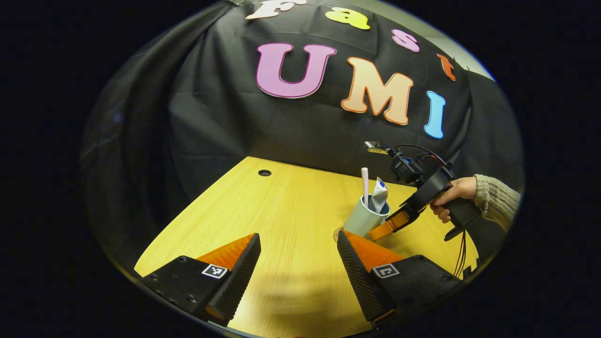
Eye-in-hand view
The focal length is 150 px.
the depth at the surface at (304, 92), in inches? Roughly is fine.
Approx. 20 in
Can you see whether the surface at (322, 156) or the surface at (260, 183) is farther from the camera?
The surface at (322, 156)
Please tell me the depth of the surface at (299, 121) as seen from the camera. [inches] Roughly is fine.
Approx. 23 in
